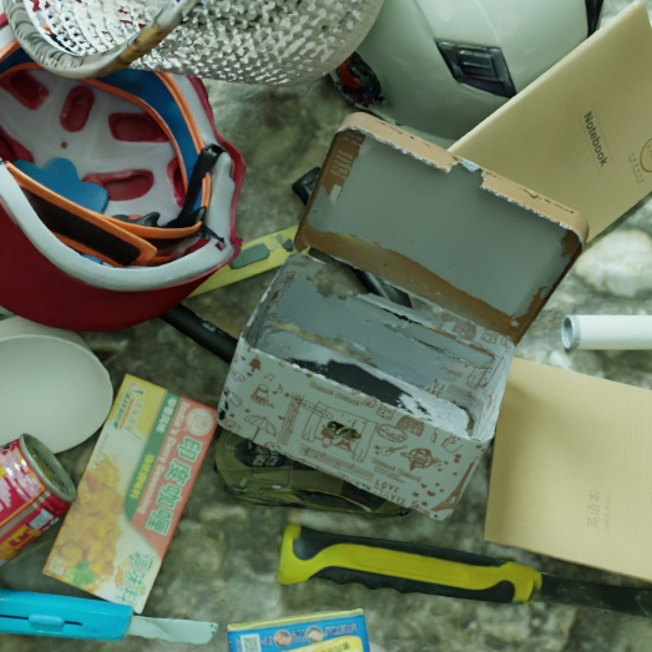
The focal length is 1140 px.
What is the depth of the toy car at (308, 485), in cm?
82.8
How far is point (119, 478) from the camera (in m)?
0.81
